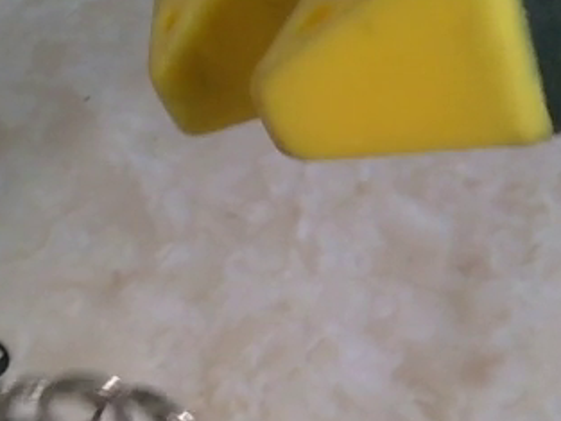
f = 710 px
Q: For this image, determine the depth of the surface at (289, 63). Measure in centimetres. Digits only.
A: 9.9
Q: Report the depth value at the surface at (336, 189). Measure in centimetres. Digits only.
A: 45.8
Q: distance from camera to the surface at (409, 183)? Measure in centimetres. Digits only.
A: 47.2
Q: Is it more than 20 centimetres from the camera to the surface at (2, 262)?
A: Yes
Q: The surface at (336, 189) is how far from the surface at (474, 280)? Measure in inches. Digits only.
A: 4.1
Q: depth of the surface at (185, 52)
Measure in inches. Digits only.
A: 5.1
